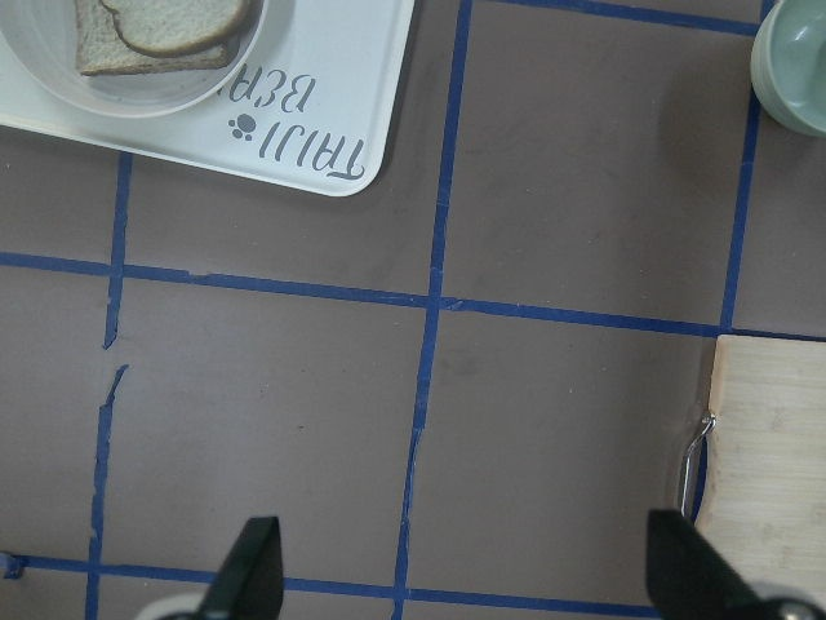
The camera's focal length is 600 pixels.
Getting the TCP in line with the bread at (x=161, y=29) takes 7 in left and 9 in up.
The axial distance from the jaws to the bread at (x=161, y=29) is 11 in.
